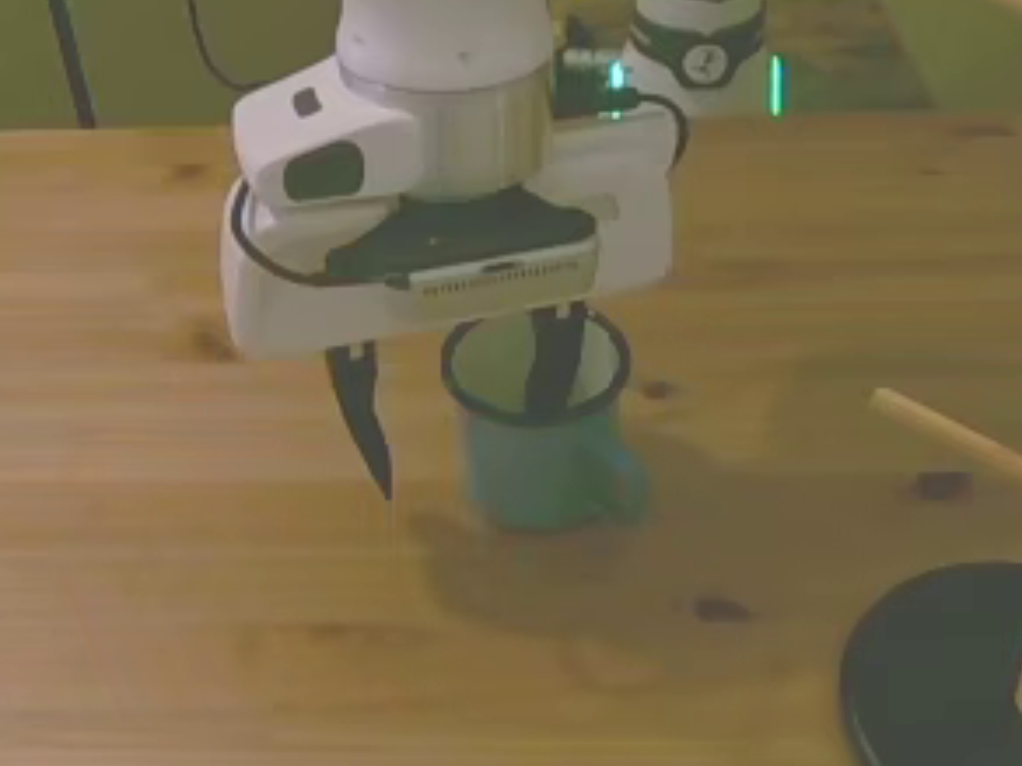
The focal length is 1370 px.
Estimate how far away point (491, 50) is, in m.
0.51
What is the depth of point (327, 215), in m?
0.54
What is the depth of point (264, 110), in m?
0.55
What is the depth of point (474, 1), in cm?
50.2
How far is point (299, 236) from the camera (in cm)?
55.8
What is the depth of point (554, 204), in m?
0.59
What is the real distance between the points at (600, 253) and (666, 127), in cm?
6.2
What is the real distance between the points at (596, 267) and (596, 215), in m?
0.03
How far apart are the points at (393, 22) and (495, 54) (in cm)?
4.0
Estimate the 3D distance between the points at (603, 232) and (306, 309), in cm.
13.3
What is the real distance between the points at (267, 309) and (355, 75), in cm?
10.8
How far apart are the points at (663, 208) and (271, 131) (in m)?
0.18
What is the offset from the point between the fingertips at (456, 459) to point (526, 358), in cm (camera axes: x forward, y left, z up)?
-1.6, -3.3, 5.1
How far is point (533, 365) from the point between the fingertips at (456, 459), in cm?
6.6
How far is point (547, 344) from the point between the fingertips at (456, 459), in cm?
7.9
